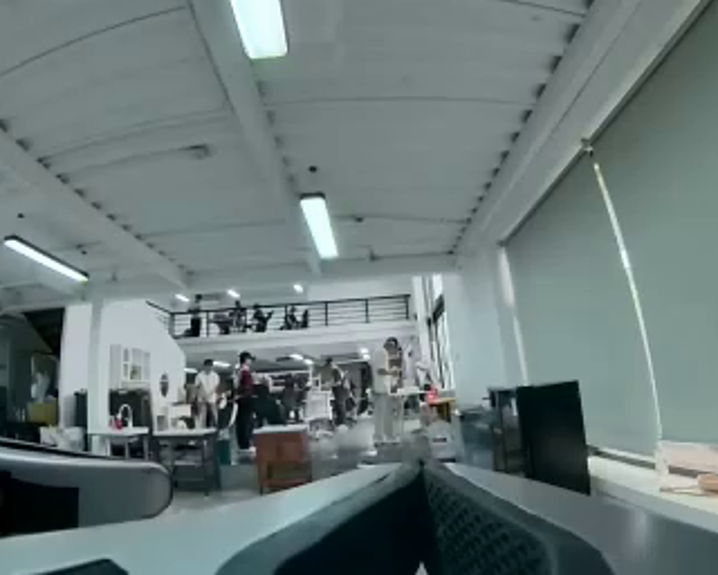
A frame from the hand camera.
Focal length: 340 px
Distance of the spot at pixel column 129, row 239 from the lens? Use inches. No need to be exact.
around 131 inches
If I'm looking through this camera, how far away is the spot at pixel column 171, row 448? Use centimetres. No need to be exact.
around 412 centimetres
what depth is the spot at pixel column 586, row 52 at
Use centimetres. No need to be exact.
around 135 centimetres
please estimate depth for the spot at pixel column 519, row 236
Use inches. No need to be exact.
around 118 inches
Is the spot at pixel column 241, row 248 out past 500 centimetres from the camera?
no
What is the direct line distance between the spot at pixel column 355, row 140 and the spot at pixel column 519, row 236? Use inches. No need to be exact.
around 70 inches
